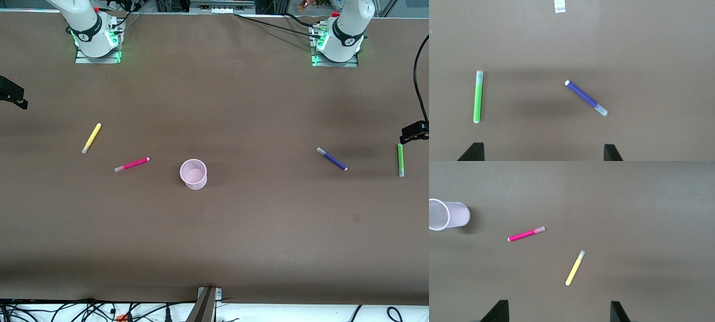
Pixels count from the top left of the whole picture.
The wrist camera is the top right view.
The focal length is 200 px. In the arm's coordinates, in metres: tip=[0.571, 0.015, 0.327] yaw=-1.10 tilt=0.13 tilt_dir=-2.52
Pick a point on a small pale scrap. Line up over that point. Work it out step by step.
Small pale scrap: pixel (559, 5)
Spot straight below the gripper: (550, 68)
Error right in the picture ≈ 0.024 m
Error up in the picture ≈ 0.145 m
Picture right, in the arm's axes = (cos(yaw), sin(yaw)) = (cos(-1.10), sin(-1.10)) = (0.454, -0.891)
Picture up, in the arm's axes = (-sin(yaw), cos(yaw)) = (0.891, 0.454)
Move = error right * picture right + error up * picture up = 0.024 * (0.454, -0.891) + 0.145 * (0.891, 0.454) = (0.140, 0.044) m
New position = tip + move = (0.571, 0.015) + (0.140, 0.044) = (0.711, 0.059) m
Length of the move = sqrt(0.140^2 + 0.044^2) = 0.147 m
Lined up before the move (within 0.02 m)? 0.147 >= 0.02, so no
